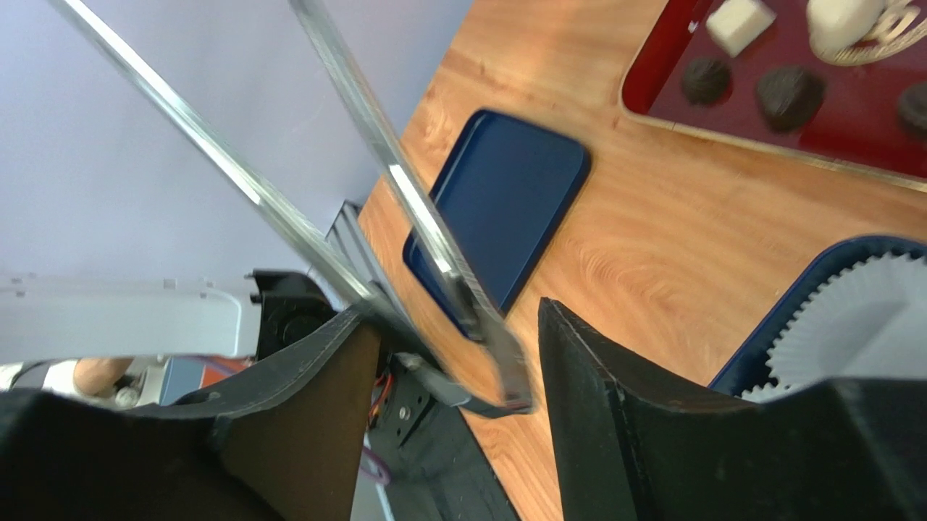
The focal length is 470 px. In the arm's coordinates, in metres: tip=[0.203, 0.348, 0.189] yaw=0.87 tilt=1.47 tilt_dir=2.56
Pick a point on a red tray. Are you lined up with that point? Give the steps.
Red tray: at (854, 138)
Spot straight below the gripper: (704, 397)
Gap right in the picture ≈ 0.104 m
Gap up in the picture ≈ 0.103 m
Picture right, in the arm's axes = (cos(yaw), sin(yaw)) = (cos(0.87), sin(0.87)) = (0.645, 0.764)
Picture up, in the arm's axes = (-sin(yaw), cos(yaw)) = (-0.764, 0.645)
Move = gap right × picture right + gap up × picture up = 0.104 × (0.645, 0.764) + 0.103 × (-0.764, 0.645) = (-0.012, 0.146) m
Goal = tip + move = (0.203, 0.348) + (-0.012, 0.146) = (0.191, 0.494) m
Distance to move = √((-0.012)² + 0.146²) = 0.146 m
Lined up (within 0.02 m)? 0.146 ≥ 0.02, so no
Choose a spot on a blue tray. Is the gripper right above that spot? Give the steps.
Blue tray: at (744, 373)
Spot straight below the gripper: (704, 397)
Gap right in the picture ≈ 0.039 m
Gap up in the picture ≈ -0.005 m (measured in the arm's xy plane; from this camera angle, the point appears above the landing spot)
Picture right, in the arm's axes = (cos(yaw), sin(yaw)) = (cos(0.87), sin(0.87)) = (0.645, 0.764)
Picture up, in the arm's axes = (-sin(yaw), cos(yaw)) = (-0.764, 0.645)
Move = gap right × picture right + gap up × picture up = 0.039 × (0.645, 0.764) + (-0.005) × (-0.764, 0.645) = (0.029, 0.027) m
Goal = tip + move = (0.203, 0.348) + (0.029, 0.027) = (0.232, 0.375) m
Distance to move = √(0.029² + 0.027²) = 0.040 m
Lined up (within 0.02 m)? 0.040 ≥ 0.02, so no
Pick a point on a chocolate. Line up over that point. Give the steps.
Chocolate: at (790, 87)
Spot straight below the gripper: (704, 397)
Gap right in the picture ≈ 0.093 m
Gap up in the picture ≈ 0.136 m
Picture right, in the arm's axes = (cos(yaw), sin(yaw)) = (cos(0.87), sin(0.87)) = (0.645, 0.764)
Picture up, in the arm's axes = (-sin(yaw), cos(yaw)) = (-0.764, 0.645)
Move = gap right × picture right + gap up × picture up = 0.093 × (0.645, 0.764) + 0.136 × (-0.764, 0.645) = (-0.044, 0.159) m
Goal = tip + move = (0.203, 0.348) + (-0.044, 0.159) = (0.159, 0.507) m
Distance to move = √((-0.044)² + 0.159²) = 0.165 m
Lined up to begin with (within 0.02 m)? 0.165 ≥ 0.02, so no
